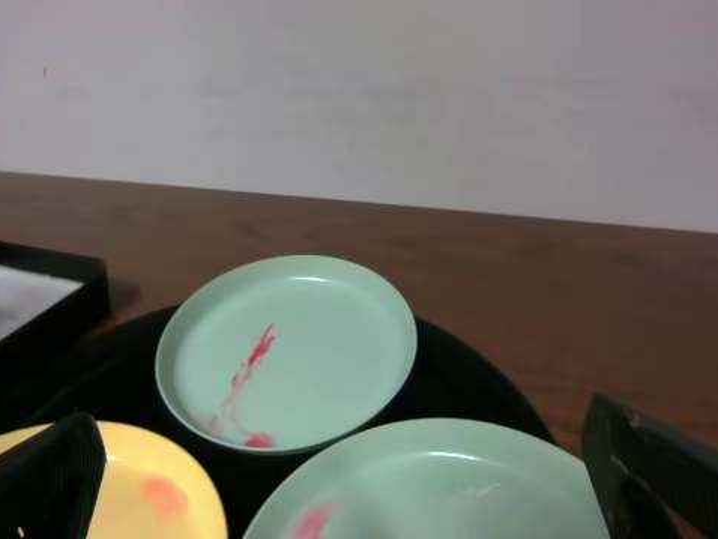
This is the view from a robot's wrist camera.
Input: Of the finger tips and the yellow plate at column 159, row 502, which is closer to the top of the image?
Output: the finger tips
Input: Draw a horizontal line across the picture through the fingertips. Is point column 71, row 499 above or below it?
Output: below
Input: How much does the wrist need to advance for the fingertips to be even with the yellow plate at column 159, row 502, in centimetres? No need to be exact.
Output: 12 cm
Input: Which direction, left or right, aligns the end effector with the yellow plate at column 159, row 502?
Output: left
